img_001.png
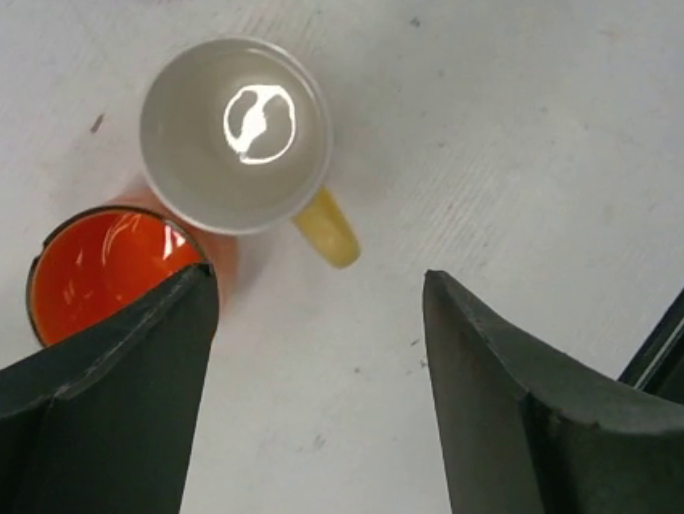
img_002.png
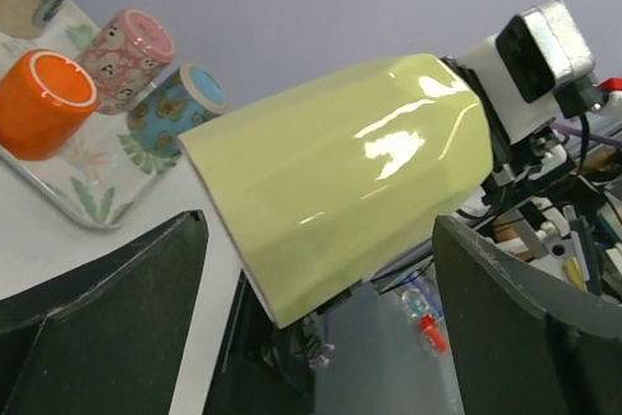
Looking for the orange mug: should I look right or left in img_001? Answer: left
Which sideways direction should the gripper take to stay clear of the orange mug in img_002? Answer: right
